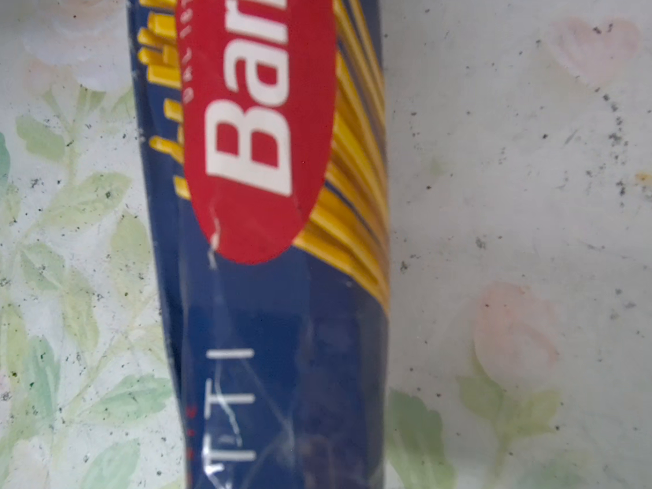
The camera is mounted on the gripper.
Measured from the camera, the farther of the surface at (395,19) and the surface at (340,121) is the surface at (395,19).
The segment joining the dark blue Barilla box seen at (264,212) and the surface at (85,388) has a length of 19 centimeters.
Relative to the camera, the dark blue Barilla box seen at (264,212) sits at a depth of 6 centimeters.
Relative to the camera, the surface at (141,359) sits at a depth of 19 centimeters.
